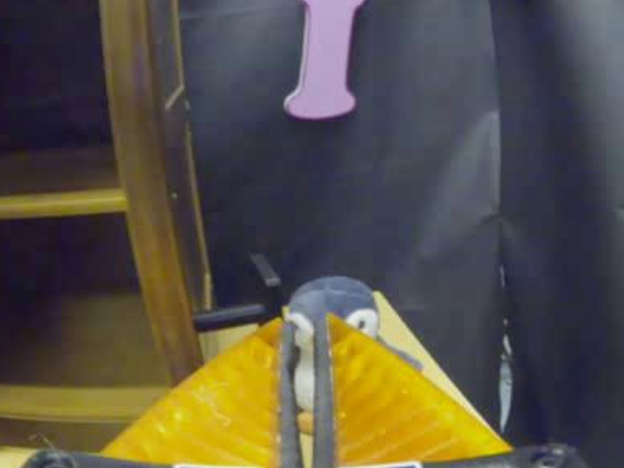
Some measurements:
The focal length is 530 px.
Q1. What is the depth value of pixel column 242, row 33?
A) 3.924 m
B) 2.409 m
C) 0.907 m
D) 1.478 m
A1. C

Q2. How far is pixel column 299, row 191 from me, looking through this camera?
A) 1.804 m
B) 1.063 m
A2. B

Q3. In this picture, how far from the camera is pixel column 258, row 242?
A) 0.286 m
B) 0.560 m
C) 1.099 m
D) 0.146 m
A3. C

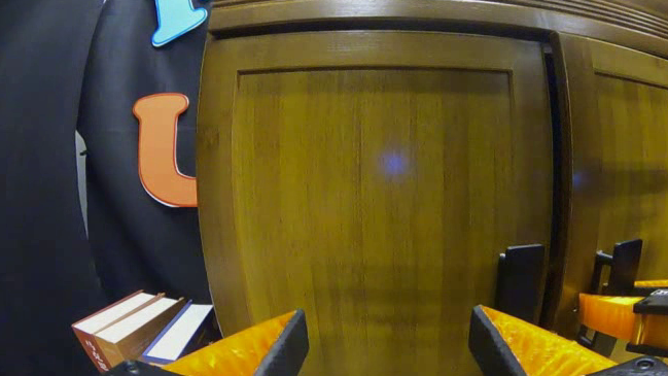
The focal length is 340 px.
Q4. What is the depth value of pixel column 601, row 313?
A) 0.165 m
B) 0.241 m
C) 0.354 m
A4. A

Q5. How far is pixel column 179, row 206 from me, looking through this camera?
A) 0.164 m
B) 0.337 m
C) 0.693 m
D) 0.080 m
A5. C

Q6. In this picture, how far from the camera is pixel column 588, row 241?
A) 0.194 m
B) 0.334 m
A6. A

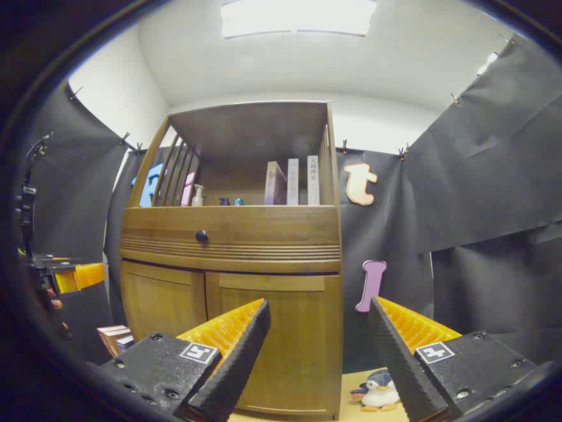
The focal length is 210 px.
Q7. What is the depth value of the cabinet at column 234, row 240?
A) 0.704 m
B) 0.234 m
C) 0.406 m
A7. C

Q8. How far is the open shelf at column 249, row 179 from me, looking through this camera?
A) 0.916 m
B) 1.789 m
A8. A

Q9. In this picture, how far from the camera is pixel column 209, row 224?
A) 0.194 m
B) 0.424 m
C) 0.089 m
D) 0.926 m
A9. B

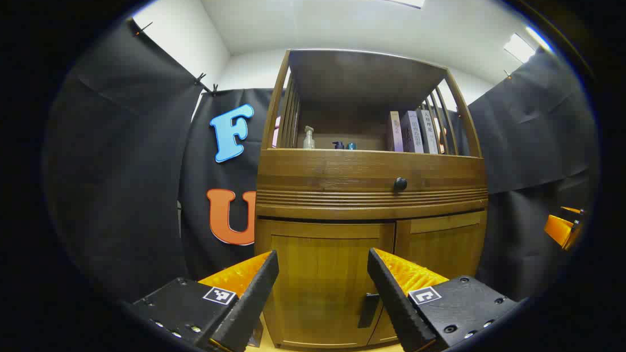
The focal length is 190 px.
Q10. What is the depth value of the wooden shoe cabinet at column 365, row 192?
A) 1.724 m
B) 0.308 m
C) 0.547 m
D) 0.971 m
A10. B

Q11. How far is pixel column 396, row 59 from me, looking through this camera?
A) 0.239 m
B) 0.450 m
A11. B

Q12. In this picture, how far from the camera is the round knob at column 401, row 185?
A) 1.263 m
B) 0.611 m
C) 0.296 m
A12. C

